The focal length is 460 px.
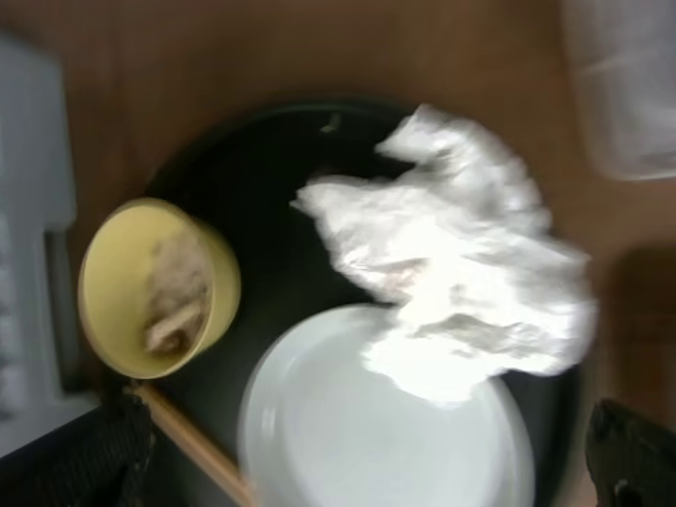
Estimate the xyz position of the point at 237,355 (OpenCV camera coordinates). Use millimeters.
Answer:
(-75, 77, 348)

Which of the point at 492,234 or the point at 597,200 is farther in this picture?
the point at 597,200

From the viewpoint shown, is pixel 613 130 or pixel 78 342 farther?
pixel 78 342

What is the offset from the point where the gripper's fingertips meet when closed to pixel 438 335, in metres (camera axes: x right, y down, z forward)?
(0.049, 0.010, 0.148)

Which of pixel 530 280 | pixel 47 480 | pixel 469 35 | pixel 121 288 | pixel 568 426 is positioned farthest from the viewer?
pixel 121 288

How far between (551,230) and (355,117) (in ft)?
0.48

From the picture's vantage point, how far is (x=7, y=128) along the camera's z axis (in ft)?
1.29

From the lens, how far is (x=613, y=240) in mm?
249

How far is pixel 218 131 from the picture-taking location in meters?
0.35

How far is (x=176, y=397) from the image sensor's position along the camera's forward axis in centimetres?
37.0

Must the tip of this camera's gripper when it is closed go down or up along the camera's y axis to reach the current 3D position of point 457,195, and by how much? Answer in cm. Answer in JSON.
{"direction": "up", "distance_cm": 6.4}

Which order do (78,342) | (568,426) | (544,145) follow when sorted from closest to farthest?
1. (568,426)
2. (544,145)
3. (78,342)

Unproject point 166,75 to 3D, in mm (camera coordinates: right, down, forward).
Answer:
(-143, -150, 391)

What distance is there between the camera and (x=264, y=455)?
1.060 ft

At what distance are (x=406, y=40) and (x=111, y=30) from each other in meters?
0.28

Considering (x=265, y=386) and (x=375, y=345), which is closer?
(x=375, y=345)

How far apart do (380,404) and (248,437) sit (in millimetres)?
98

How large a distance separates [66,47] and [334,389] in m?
0.41

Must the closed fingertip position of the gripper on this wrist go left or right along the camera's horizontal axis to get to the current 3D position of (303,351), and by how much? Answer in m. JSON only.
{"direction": "left", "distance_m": 0.029}

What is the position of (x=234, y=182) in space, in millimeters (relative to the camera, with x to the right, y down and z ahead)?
(-78, -54, 353)

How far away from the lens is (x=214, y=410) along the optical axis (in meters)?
0.35

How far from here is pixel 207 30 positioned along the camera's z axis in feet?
1.23

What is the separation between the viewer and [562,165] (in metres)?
0.26

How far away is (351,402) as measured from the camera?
0.30 m

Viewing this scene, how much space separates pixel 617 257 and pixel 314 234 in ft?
0.62

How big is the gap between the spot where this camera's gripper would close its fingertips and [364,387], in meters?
0.21

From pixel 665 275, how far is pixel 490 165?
0.11 m
